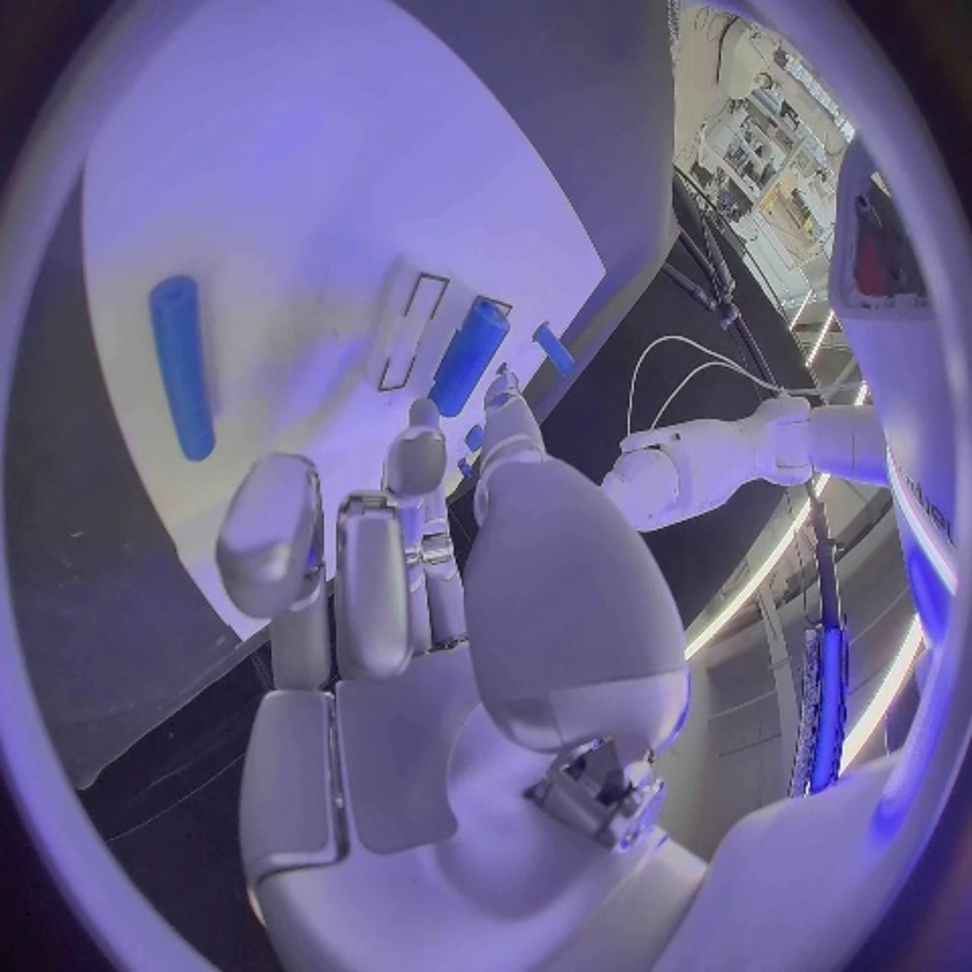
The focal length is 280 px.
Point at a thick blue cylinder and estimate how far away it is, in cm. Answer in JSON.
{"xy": [484, 329], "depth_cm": 14.0}
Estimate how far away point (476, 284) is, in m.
0.149
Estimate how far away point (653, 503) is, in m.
0.317
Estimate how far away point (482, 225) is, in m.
0.117
